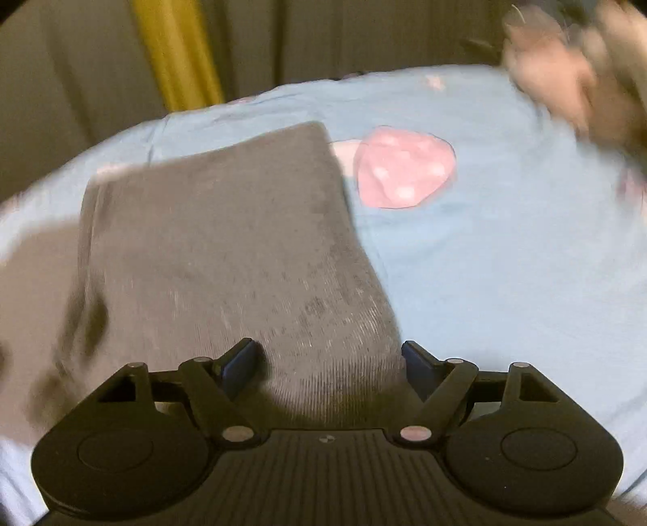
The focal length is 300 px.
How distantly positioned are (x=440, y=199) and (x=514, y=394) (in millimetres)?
244

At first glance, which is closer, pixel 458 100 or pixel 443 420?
pixel 443 420

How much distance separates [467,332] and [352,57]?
4.082 feet

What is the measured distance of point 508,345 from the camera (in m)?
0.179

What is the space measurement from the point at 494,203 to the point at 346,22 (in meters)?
1.110

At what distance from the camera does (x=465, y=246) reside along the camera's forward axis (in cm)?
24.0

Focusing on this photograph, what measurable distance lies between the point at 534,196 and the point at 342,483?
35.3 centimetres

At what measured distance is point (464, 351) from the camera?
0.182 meters

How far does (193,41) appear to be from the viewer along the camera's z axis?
0.720 meters

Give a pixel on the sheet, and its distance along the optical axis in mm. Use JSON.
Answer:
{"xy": [505, 263], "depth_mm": 224}

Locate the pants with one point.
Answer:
(226, 242)

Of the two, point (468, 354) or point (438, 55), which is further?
point (438, 55)

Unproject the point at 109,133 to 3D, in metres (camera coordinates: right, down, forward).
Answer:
(-0.910, -0.590, 0.894)

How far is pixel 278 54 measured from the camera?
927 millimetres

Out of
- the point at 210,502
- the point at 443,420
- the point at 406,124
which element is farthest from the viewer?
the point at 406,124

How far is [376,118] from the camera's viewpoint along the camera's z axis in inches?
15.80

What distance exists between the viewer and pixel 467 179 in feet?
0.977

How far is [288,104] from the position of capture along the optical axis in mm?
464

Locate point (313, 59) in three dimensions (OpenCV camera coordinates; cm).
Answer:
(-5.9, -86.8, 97.6)
